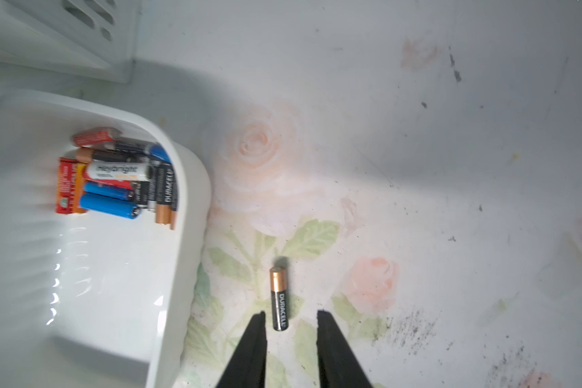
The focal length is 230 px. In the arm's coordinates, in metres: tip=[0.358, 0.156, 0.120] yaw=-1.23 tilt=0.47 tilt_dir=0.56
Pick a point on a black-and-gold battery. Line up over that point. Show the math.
Black-and-gold battery: pixel (277, 272)
Spot straight below the gripper: (298, 250)
Gap right in the image ≈ -0.017 m
Gap up in the image ≈ -0.015 m
Image right, in the arm's axes = (cos(yaw), sin(yaw)) = (cos(-1.23), sin(-1.23)) = (0.334, -0.942)
Image up, in the arm's axes = (-sin(yaw), cos(yaw)) = (0.942, 0.334)
Move = gap right * image right + gap up * image up = -0.017 * (0.334, -0.942) + (-0.015) * (0.942, 0.334) = (-0.020, 0.011) m
New position = tip + move = (0.358, 0.156) + (-0.020, 0.011) = (0.338, 0.167) m
Distance to move = sqrt((-0.020)^2 + 0.011^2) = 0.023 m
Lined up to begin with (within 0.02 m)? 0.023 >= 0.02, so no
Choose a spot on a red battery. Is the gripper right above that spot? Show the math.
Red battery: pixel (66, 163)
Spot straight below the gripper: (298, 250)
Gap right in the image ≈ -0.206 m
Gap up in the image ≈ 0.070 m
Image right, in the arm's axes = (cos(yaw), sin(yaw)) = (cos(-1.23), sin(-1.23)) = (0.334, -0.942)
Image up, in the arm's axes = (-sin(yaw), cos(yaw)) = (0.942, 0.334)
Move = gap right * image right + gap up * image up = -0.206 * (0.334, -0.942) + 0.070 * (0.942, 0.334) = (-0.003, 0.217) m
New position = tip + move = (0.358, 0.156) + (-0.003, 0.217) = (0.355, 0.373) m
Distance to move = sqrt((-0.003)^2 + 0.217^2) = 0.217 m
Lined up (within 0.02 m)? 0.217 >= 0.02, so no
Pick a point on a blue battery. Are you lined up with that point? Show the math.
Blue battery: pixel (93, 202)
Spot straight below the gripper: (298, 250)
Gap right in the image ≈ -0.181 m
Gap up in the image ≈ 0.038 m
Image right, in the arm's axes = (cos(yaw), sin(yaw)) = (cos(-1.23), sin(-1.23)) = (0.334, -0.942)
Image up, in the arm's axes = (-sin(yaw), cos(yaw)) = (0.942, 0.334)
Move = gap right * image right + gap up * image up = -0.181 * (0.334, -0.942) + 0.038 * (0.942, 0.334) = (-0.025, 0.183) m
New position = tip + move = (0.358, 0.156) + (-0.025, 0.183) = (0.333, 0.339) m
Distance to move = sqrt((-0.025)^2 + 0.183^2) = 0.185 m
Lined up (within 0.02 m)? 0.185 >= 0.02, so no
